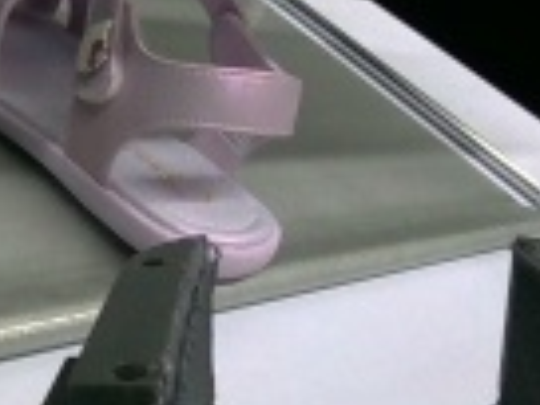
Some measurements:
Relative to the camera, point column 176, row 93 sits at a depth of 23.3 cm.
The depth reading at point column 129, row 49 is 24.1 cm.
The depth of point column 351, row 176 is 37.5 cm.
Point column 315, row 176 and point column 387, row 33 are 25.1 cm apart.
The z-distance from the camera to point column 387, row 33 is 58.2 cm.
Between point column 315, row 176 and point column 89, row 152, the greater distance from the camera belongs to point column 315, row 176.
